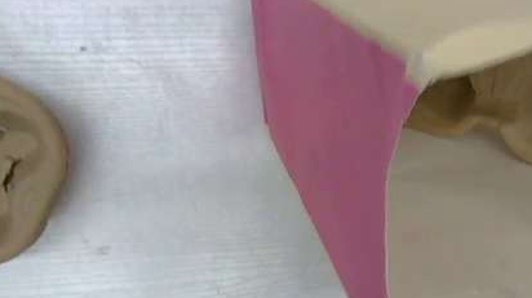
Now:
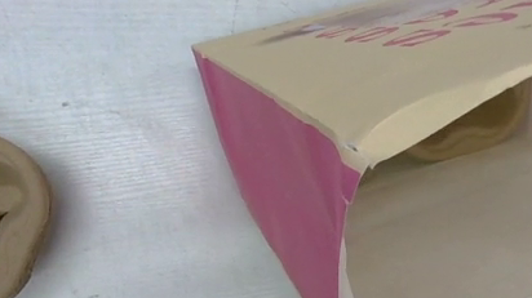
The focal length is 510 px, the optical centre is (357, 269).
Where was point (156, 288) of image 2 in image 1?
[166, 244]
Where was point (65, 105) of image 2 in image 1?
[83, 49]
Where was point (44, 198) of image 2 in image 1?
[61, 154]
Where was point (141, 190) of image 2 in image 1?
[157, 145]
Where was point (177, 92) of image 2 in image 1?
[200, 45]
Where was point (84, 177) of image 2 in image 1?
[100, 127]
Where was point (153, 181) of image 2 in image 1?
[169, 136]
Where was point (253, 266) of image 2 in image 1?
[264, 230]
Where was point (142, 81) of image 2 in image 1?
[165, 30]
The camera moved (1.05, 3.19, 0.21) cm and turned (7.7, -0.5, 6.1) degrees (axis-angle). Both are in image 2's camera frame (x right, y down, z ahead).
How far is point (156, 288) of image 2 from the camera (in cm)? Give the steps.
Match in image 1: (166, 244)
Lens distortion: small
Corrected for the turn = (166, 244) rotated by (-7.7, 0.5, -6.1) degrees = (172, 333)
Disparity in y = 333 - 288 = 45 px
Pixels from centre = 333 - 269 = 64 px
Depth = (focal length × move down - pixels from centre × move ahead) / disparity = (510 × 3.19 - 64 × 0.21) / 45 = (1626.9 - 13.44) / 45 = 1613.46 / 45 = 35.9 cm
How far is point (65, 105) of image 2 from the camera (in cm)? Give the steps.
Match in image 1: (83, 49)
Lens distortion: small
Corrected for the turn = (83, 49) rotated by (-7.7, 0.5, -6.1) degrees = (83, 155)
Disparity in y = 155 - 105 = 50 px
Pixels from centre = 155 - 269 = -114 px
Depth = (focal length × move down - pixels from centre × move ahead) / disparity = (510 × 3.19 - (-114) × 0.21) / 50 = (1626.9 - (-23.94)) / 50 = 1650.84 / 50 = 33.0 cm
